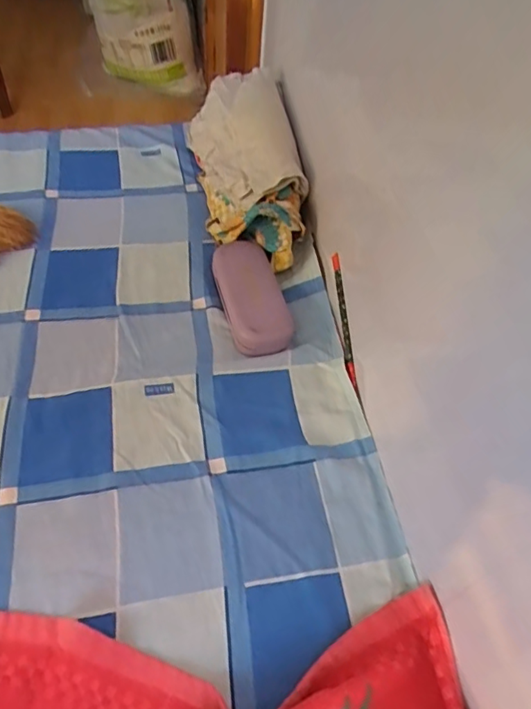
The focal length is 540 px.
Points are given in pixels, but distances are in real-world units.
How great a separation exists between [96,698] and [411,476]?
340mm

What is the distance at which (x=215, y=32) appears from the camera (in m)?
1.506

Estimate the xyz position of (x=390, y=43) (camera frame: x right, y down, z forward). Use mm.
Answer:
(141, -349, 609)

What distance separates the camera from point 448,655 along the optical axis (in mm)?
415

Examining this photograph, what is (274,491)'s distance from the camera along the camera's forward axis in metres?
0.509

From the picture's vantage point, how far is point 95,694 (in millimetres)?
407

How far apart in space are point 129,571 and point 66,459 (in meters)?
0.125

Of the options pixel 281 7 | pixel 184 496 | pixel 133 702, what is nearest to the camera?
pixel 133 702

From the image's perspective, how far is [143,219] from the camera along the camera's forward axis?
2.406ft

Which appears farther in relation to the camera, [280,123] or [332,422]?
[280,123]

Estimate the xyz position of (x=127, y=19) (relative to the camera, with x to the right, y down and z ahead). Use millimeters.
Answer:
(-286, -693, 1121)

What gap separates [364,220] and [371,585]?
1.342 feet

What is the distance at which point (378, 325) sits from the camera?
613mm

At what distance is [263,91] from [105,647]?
25.74 inches

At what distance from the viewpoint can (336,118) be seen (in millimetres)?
653

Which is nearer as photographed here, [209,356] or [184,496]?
[184,496]

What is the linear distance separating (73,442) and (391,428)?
323 millimetres

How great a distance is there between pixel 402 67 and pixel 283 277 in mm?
266

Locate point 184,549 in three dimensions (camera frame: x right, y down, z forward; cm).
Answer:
(-7.1, 17.1, 47.4)

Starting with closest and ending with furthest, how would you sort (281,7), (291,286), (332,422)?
(332,422) < (291,286) < (281,7)

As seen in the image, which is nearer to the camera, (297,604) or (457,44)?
(297,604)

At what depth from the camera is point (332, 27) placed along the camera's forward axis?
3.867 feet

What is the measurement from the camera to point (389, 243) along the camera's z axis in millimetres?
656
